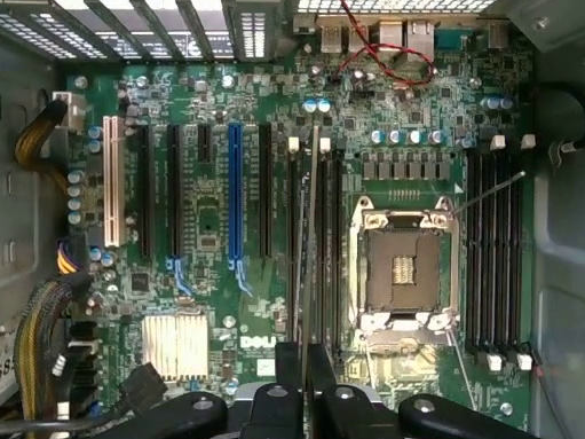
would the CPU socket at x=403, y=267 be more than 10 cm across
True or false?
False.
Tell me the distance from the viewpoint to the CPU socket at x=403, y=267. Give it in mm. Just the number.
313
